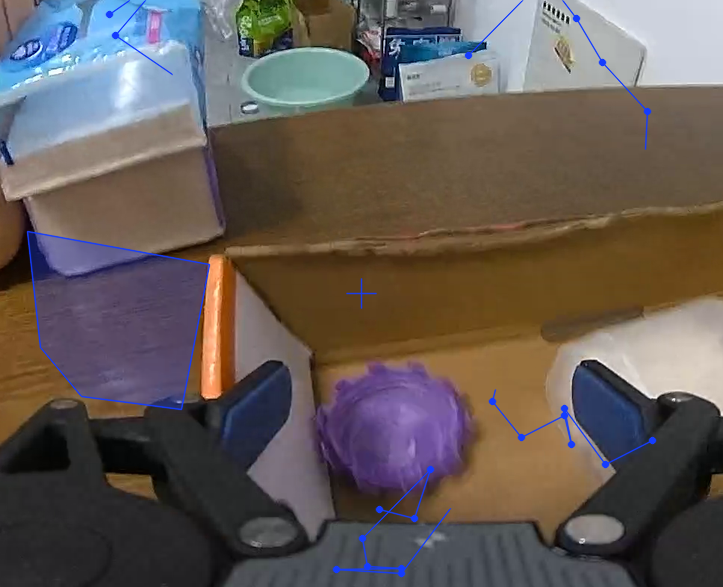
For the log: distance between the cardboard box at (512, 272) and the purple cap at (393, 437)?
78 mm
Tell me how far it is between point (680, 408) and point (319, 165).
282 mm
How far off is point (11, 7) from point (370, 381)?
260 mm
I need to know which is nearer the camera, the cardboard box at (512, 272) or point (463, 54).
the cardboard box at (512, 272)
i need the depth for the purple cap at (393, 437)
193 mm
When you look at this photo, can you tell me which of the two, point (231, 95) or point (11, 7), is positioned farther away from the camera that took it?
point (231, 95)
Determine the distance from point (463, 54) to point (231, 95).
890 mm
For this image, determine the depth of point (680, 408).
91 mm
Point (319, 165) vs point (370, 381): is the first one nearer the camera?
no
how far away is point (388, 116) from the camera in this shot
380 mm
